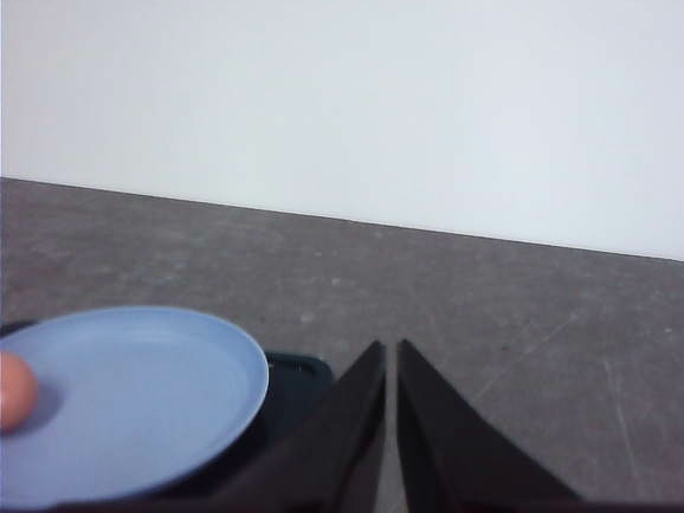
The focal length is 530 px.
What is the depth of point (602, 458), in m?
0.38
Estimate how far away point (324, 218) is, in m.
0.76
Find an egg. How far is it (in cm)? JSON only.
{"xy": [17, 376], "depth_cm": 32.2}
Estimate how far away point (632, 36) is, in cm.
65.4
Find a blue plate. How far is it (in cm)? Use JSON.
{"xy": [150, 388], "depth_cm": 37.4}
